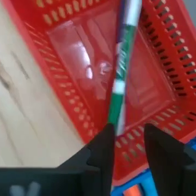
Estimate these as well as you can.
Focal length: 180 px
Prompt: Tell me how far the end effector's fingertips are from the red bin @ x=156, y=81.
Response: About 9.5 centimetres straight-line.

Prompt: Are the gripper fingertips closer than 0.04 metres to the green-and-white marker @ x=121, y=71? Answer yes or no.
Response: No

